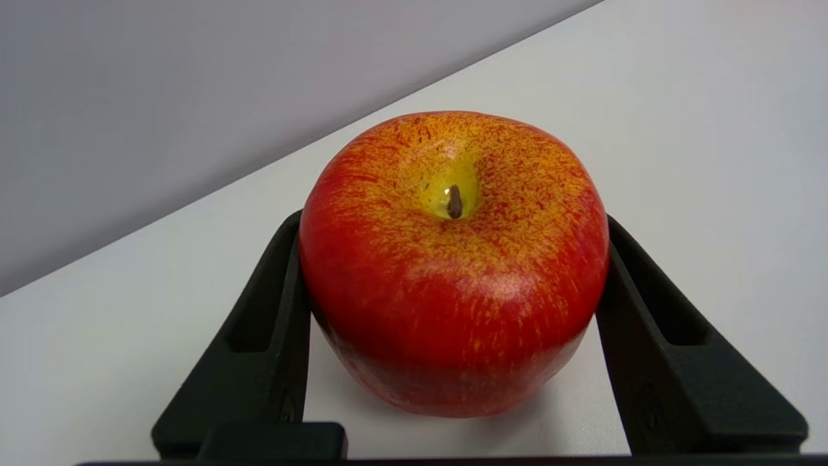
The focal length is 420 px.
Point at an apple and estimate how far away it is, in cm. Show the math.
Position in the image: (455, 233)
Opposite edges: (301, 264), (607, 264)
Size in pixels = 607 - 301 = 306 px
Actual size: about 6.5 cm
Distance = focal length * actual size / size in pixels = 420 * 6.5 / 306 = 8.9 cm
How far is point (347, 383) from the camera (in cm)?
14.5
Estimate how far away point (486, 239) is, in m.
0.08
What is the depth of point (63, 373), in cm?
15.7
